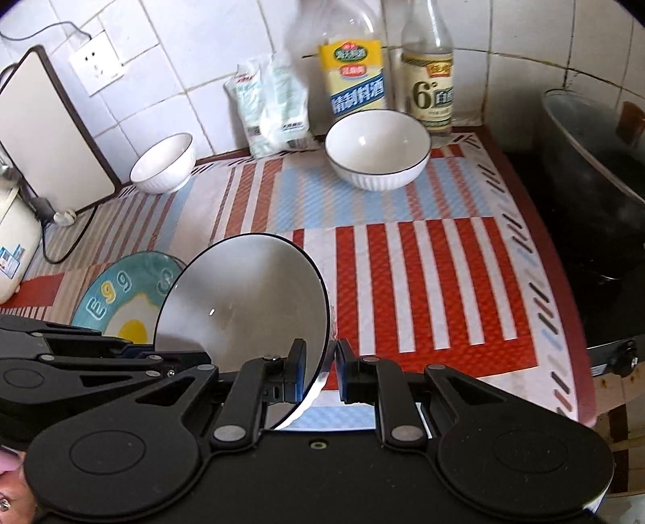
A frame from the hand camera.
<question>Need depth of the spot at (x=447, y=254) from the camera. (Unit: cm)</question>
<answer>28.2 centimeters</answer>
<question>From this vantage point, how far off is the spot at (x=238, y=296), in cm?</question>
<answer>17.7 centimeters</answer>
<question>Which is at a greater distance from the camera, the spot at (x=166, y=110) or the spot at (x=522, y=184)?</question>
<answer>the spot at (x=166, y=110)</answer>
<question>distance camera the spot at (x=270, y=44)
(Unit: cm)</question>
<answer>30.8 centimeters</answer>
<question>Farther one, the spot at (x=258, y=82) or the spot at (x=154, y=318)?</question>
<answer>the spot at (x=258, y=82)</answer>
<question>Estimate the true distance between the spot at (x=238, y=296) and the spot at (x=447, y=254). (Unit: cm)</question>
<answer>20.9 centimeters</answer>
